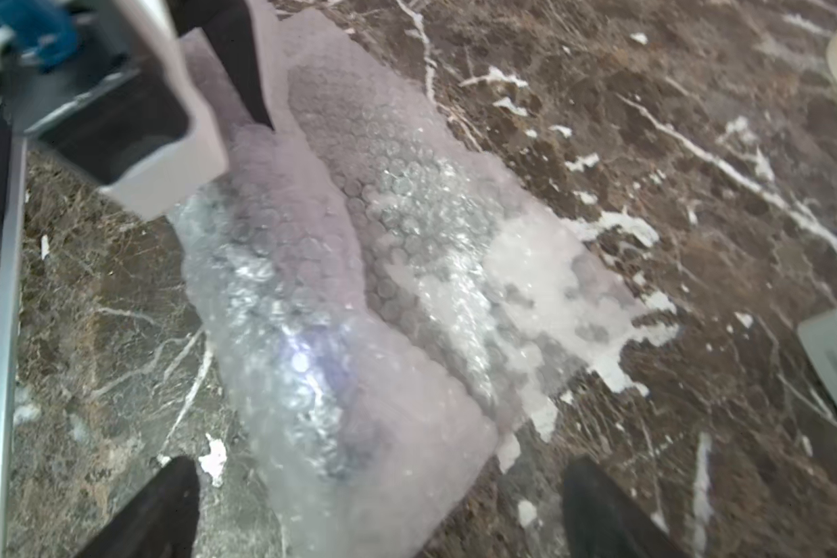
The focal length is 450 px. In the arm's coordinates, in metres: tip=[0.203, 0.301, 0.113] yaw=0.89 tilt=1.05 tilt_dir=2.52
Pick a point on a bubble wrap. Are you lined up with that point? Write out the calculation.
Bubble wrap: pixel (485, 290)
Going straight down, the gripper lands at: (402, 511)
Gap right in the picture ≈ 0.044 m
Gap up in the picture ≈ 0.090 m
Picture right, in the arm's axes = (cos(yaw), sin(yaw)) = (cos(0.89), sin(0.89)) = (0.629, 0.777)
Picture up, in the arm's axes = (-sin(yaw), cos(yaw)) = (-0.777, 0.629)
Move = gap right · picture right + gap up · picture up = 0.044 · (0.629, 0.777) + 0.090 · (-0.777, 0.629) = (-0.042, 0.091) m
Target = tip + move = (0.203, 0.301) + (-0.042, 0.091) = (0.161, 0.392) m
Distance to move = √((-0.042)² + 0.091²) = 0.100 m
Lined up (within 0.02 m)? 0.100 ≥ 0.02, so no
